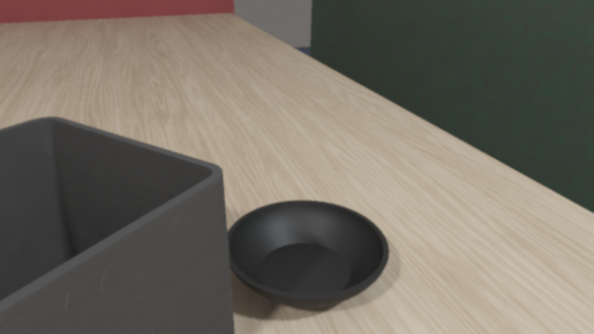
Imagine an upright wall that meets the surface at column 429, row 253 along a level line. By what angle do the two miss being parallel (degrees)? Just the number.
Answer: 90
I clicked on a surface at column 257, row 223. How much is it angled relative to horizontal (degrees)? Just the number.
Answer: 58
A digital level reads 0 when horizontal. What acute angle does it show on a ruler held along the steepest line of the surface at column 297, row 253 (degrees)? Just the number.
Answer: 0
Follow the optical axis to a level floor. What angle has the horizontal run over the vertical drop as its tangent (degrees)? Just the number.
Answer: 64
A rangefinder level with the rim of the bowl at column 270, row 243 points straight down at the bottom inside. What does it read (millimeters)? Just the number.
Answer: 22
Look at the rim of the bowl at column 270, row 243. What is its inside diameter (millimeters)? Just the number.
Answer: 89
